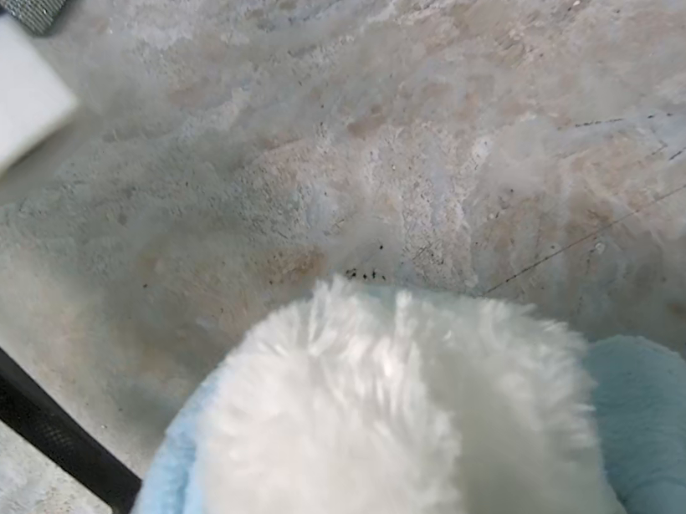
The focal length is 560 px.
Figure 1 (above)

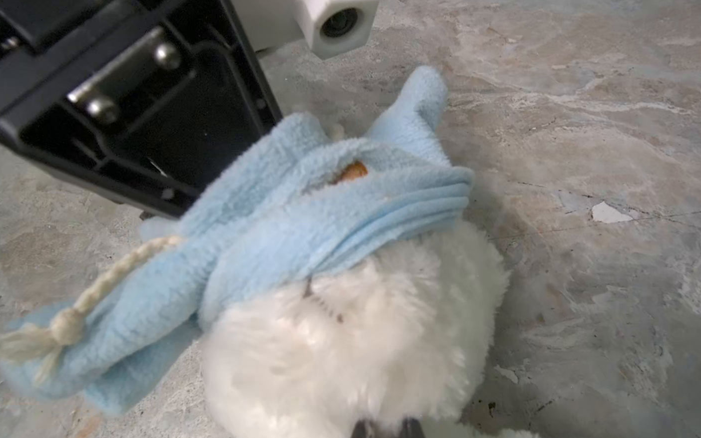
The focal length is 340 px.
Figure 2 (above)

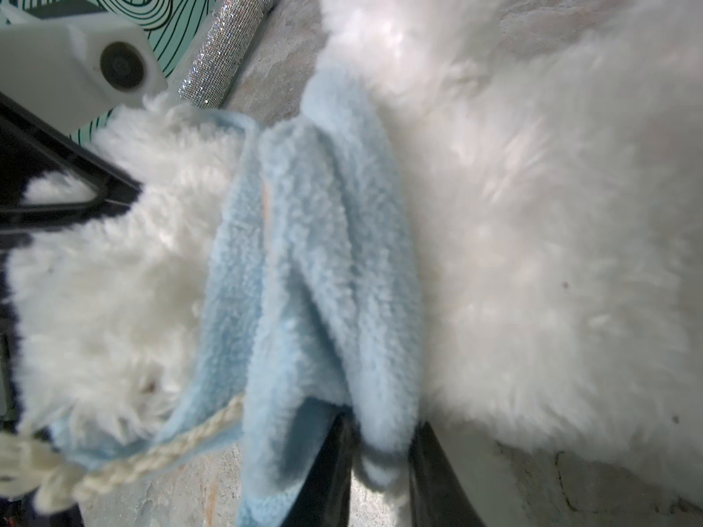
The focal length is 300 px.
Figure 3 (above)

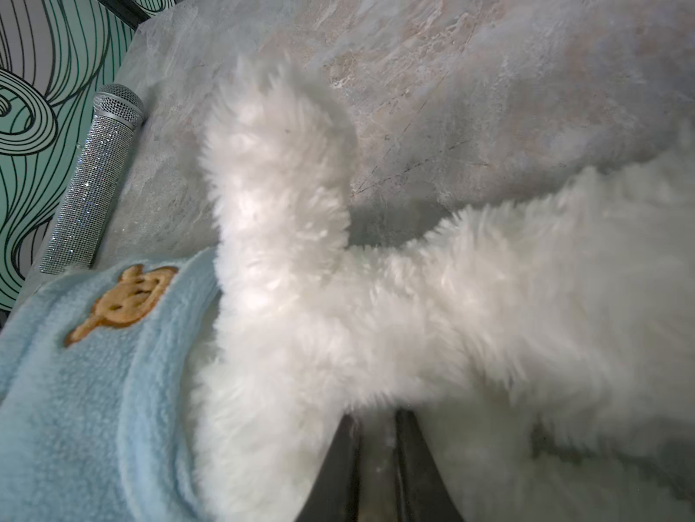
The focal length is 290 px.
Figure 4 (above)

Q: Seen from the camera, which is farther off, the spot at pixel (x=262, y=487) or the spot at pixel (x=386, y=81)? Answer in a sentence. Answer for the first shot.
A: Of the spot at pixel (x=262, y=487) and the spot at pixel (x=386, y=81), the one farther from the camera is the spot at pixel (x=386, y=81).
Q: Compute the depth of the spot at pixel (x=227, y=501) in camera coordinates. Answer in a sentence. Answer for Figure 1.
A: Seen from the camera, the spot at pixel (x=227, y=501) lies at a depth of 9.0 cm.
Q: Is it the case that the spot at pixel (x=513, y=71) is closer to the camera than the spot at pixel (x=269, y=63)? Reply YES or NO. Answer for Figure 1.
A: YES
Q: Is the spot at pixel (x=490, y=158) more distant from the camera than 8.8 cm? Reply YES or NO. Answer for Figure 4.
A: YES
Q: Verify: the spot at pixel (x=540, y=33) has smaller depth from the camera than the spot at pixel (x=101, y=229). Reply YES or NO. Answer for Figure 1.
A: YES
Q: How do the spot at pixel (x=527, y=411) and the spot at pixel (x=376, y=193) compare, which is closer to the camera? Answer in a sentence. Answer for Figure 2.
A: Out of the spot at pixel (x=527, y=411) and the spot at pixel (x=376, y=193), closest to the camera is the spot at pixel (x=376, y=193).
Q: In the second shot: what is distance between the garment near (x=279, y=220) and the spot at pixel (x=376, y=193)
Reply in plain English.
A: Straight-line distance, the garment near (x=279, y=220) to the spot at pixel (x=376, y=193): 3.0 cm.
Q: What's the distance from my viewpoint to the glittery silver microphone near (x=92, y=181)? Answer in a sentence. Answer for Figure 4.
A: The estimated depth of the glittery silver microphone near (x=92, y=181) from the camera is 38.0 cm.
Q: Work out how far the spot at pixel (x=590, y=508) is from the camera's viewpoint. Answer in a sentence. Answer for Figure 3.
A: Looking through the camera, the spot at pixel (x=590, y=508) is about 10.3 cm away.
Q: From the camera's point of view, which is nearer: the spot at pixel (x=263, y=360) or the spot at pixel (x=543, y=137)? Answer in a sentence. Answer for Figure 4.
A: The spot at pixel (x=263, y=360) and the spot at pixel (x=543, y=137) differ in depth, and the closer of them is the spot at pixel (x=263, y=360).
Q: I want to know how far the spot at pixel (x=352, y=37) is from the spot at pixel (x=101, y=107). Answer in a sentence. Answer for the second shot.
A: In the real scene, the spot at pixel (x=352, y=37) and the spot at pixel (x=101, y=107) are separated by 11.1 cm, point to point.
